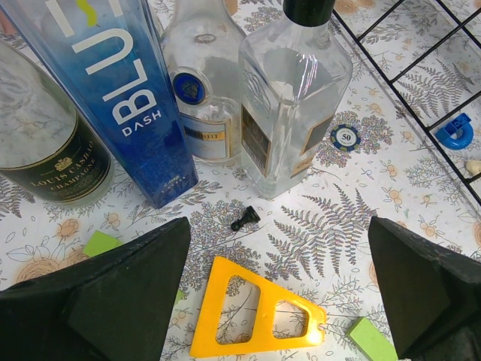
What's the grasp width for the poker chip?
40 mm

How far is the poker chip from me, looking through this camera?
426 mm

